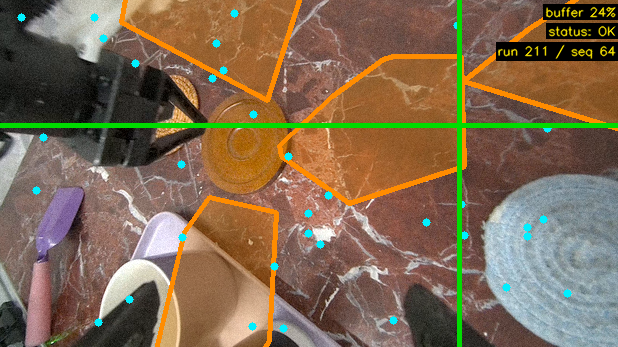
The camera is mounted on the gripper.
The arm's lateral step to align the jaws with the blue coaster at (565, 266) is 193 mm right.
